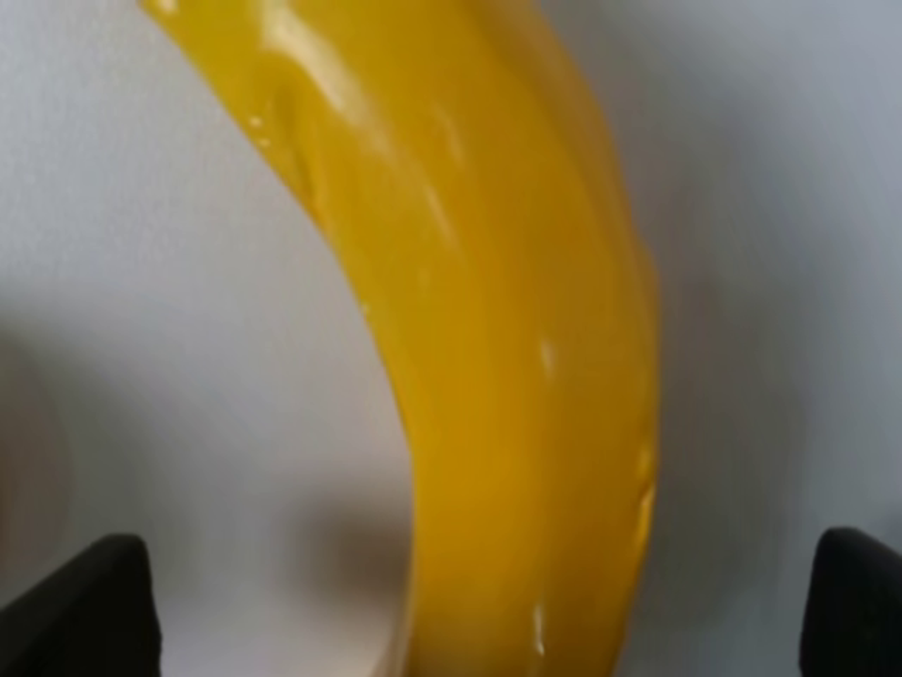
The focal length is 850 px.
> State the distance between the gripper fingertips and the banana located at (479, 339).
About 0.043 m.
